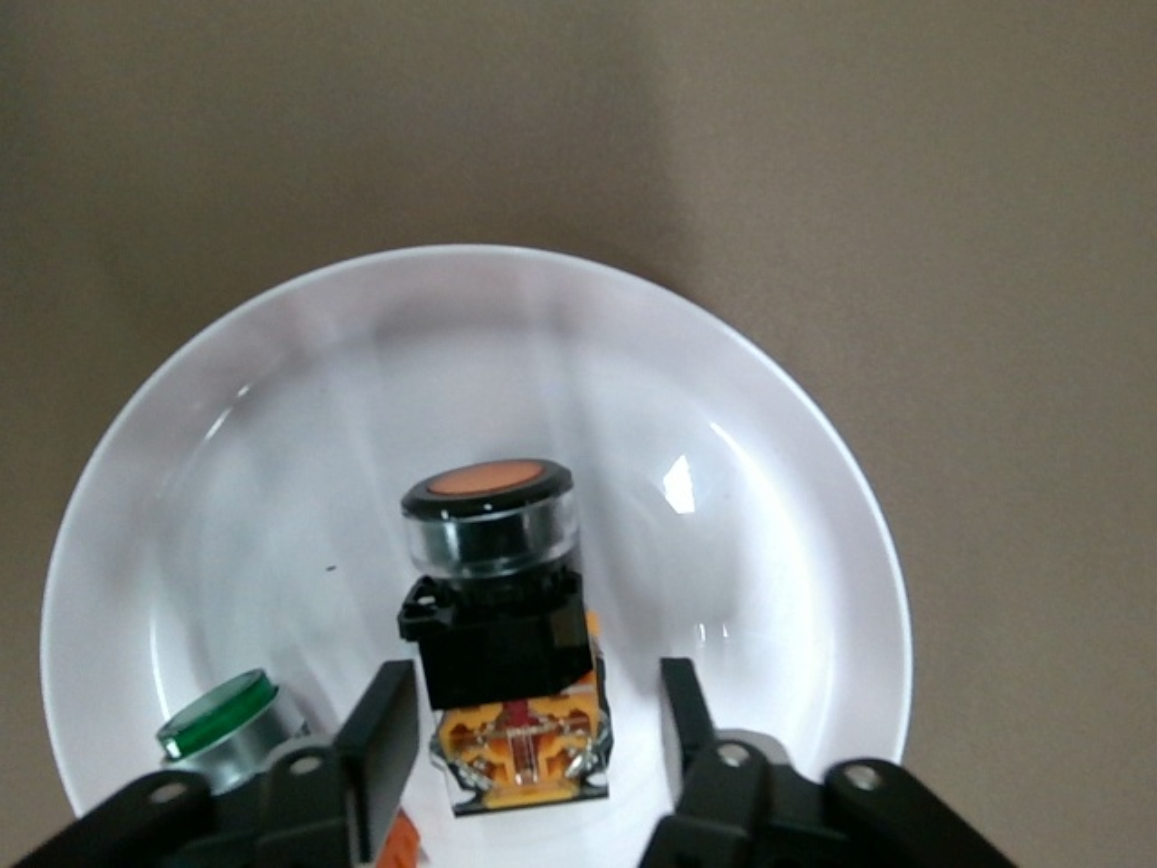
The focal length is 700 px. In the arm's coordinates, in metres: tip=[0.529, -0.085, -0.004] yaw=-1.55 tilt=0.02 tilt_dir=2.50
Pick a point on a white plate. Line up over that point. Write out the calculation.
White plate: pixel (230, 541)
Where the gripper would land: (536, 691)
Offset right in the picture ~ -0.069 m
Offset up in the picture ~ 0.037 m
Picture right, in the arm's axes = (cos(yaw), sin(yaw)) = (cos(-1.55), sin(-1.55)) = (0.021, -1.000)
Picture up, in the arm's axes = (-sin(yaw), cos(yaw)) = (1.000, 0.021)
Move = offset right * picture right + offset up * picture up = -0.069 * (0.021, -1.000) + 0.037 * (1.000, 0.021) = (0.036, 0.070) m
Target = tip + move = (0.529, -0.085) + (0.036, 0.070) = (0.565, -0.015) m
Length of the move = sqrt(0.036**2 + 0.070**2) = 0.079 m
Lined up before moving (within 0.02 m)? 0.079 >= 0.02, so no
